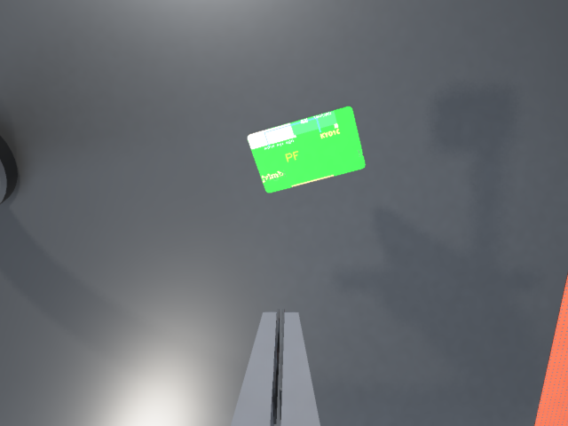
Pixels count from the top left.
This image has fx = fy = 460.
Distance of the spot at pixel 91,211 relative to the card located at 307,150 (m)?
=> 0.199 meters
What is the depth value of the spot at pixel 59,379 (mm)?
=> 514 millimeters
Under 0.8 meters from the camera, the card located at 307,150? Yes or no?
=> yes
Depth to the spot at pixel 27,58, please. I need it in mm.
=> 345 millimeters
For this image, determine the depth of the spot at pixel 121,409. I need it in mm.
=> 536 millimeters
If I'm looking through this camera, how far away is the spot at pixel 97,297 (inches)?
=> 17.9 inches
